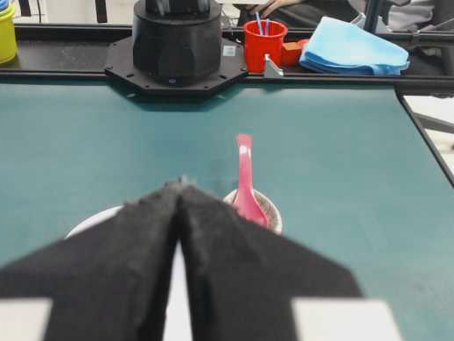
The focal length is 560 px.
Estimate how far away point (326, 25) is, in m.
0.922
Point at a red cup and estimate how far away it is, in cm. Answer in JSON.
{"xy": [264, 43], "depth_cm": 83.7}
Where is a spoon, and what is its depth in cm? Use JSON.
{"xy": [244, 177], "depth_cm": 53.6}
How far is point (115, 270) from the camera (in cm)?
7.1
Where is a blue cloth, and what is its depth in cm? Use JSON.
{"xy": [353, 51], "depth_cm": 86.9}
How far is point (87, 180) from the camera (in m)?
0.622
